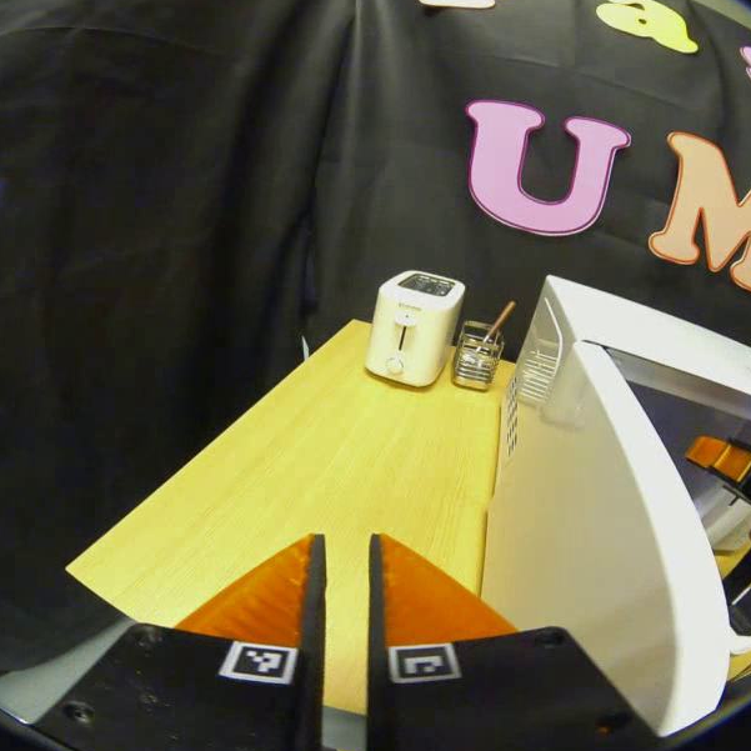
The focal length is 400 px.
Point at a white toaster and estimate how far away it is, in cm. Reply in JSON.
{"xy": [414, 326], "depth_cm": 60.0}
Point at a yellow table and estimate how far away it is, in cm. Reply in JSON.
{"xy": [331, 471], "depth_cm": 44.5}
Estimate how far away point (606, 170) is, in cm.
55.9
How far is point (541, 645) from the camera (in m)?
0.06
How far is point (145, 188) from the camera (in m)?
0.44
